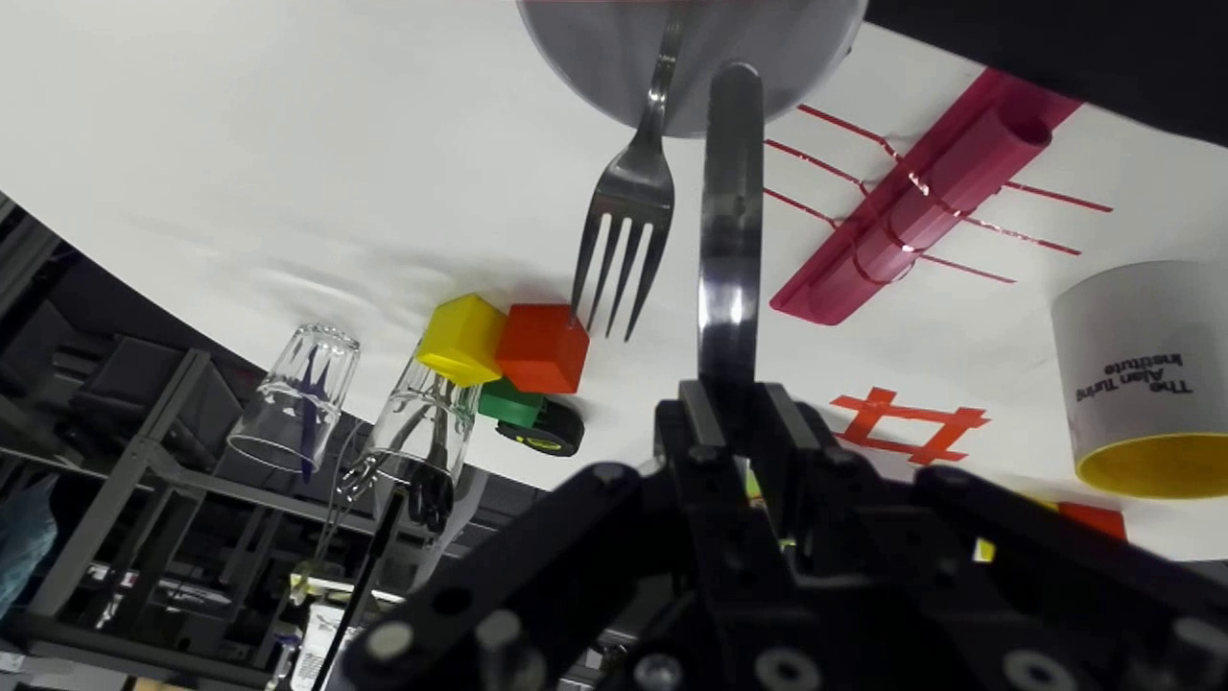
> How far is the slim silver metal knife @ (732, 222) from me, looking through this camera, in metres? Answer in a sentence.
Along the camera's viewing axis, the slim silver metal knife @ (732, 222) is 0.161m out.
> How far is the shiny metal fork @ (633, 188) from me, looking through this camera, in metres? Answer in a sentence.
Along the camera's viewing axis, the shiny metal fork @ (633, 188) is 0.198m out.
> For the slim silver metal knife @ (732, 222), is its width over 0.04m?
No
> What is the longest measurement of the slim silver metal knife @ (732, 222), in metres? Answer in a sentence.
In the real world, the longest dimension of the slim silver metal knife @ (732, 222) is about 0.079m.
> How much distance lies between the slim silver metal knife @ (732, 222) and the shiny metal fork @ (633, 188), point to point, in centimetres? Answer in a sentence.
The Euclidean distance from the slim silver metal knife @ (732, 222) to the shiny metal fork @ (633, 188) measures 4.6cm.
